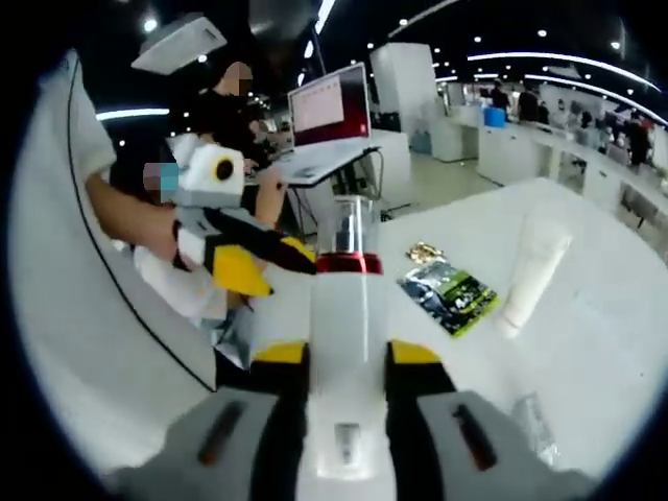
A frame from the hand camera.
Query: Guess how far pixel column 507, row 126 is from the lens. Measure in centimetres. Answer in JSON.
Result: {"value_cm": 224.8}
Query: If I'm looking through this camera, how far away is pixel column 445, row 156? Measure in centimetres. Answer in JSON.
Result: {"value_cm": 336.3}
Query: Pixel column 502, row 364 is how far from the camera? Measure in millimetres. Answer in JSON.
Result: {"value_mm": 210}
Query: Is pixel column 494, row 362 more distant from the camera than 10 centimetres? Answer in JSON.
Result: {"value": true}
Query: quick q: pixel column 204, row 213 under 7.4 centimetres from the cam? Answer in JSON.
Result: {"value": false}
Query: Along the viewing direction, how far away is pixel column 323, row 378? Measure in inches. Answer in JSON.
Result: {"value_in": 3.3}
